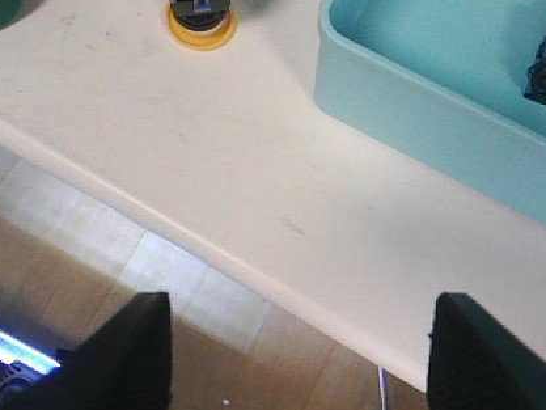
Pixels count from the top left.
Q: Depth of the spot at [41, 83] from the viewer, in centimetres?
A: 35.3 cm.
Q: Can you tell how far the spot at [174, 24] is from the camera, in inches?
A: 13.9 in.
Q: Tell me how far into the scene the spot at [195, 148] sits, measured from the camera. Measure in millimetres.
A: 351 mm.
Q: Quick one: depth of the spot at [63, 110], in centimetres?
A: 35.1 cm.
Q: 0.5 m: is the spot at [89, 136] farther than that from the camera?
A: No.
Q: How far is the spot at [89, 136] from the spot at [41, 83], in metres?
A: 0.040 m.
